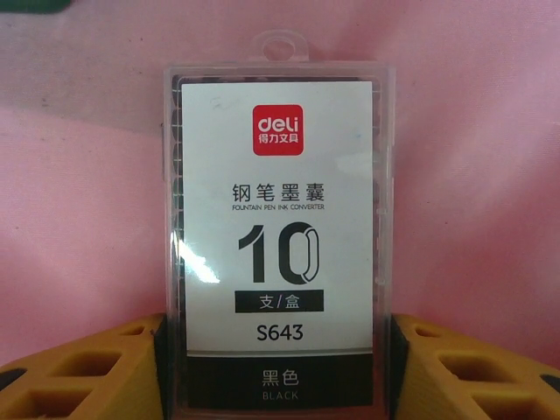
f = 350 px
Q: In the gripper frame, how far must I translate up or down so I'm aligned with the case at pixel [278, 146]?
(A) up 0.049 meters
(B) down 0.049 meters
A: (A) up 0.049 meters
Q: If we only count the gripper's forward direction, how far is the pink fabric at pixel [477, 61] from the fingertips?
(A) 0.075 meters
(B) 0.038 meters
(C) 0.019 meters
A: (B) 0.038 meters
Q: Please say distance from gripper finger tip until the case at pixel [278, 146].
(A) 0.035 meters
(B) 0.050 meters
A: (B) 0.050 meters
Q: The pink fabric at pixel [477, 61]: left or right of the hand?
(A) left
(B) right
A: (B) right
